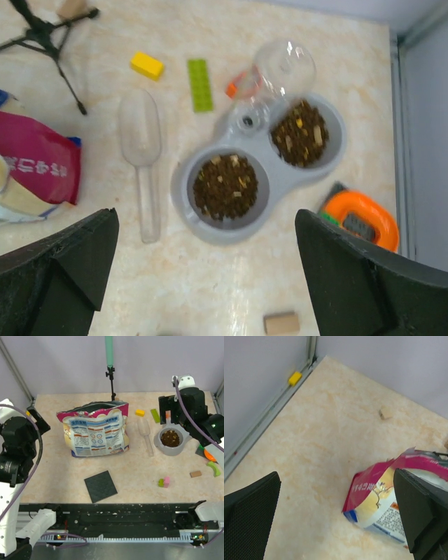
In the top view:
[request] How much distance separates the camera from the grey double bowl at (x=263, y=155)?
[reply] Approx. 46 centimetres.
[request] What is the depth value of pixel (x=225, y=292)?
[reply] Approx. 46 centimetres.
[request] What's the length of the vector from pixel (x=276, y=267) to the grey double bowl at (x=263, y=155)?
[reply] Approx. 18 centimetres.
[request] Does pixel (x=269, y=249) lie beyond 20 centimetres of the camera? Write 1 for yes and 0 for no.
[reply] 1
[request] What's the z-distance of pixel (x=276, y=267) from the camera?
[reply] Approx. 48 centimetres.
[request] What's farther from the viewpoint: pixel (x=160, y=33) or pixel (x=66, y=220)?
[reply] Pixel (x=160, y=33).
